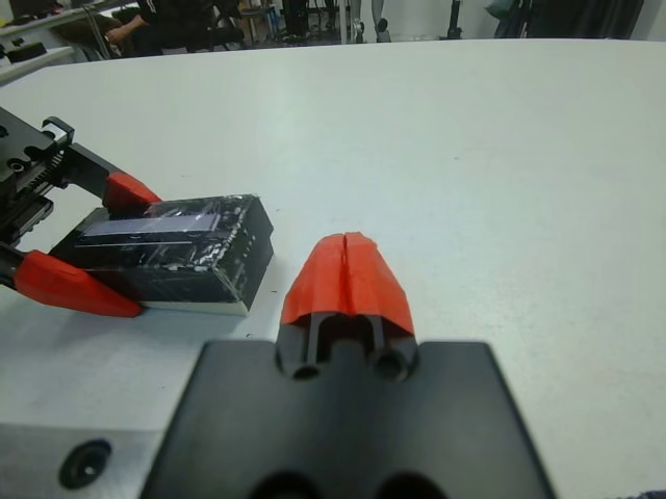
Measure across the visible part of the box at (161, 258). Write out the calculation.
Physical size ≈ 5.2 cm
Edges: (161, 202), (161, 307)
Apparent size = 307 - 202 = 105 px
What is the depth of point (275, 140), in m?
0.258
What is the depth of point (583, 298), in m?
0.135
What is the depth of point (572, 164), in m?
0.201
